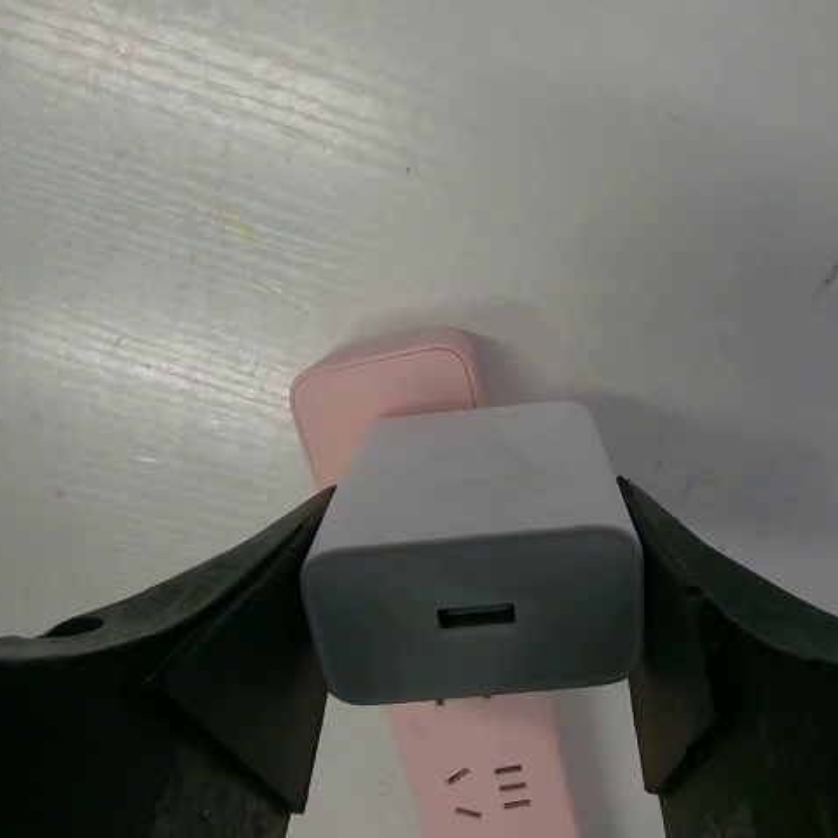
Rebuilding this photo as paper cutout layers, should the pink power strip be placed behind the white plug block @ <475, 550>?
yes
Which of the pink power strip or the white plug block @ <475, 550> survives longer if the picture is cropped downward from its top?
the white plug block
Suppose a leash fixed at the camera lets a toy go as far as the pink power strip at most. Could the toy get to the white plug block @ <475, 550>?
yes
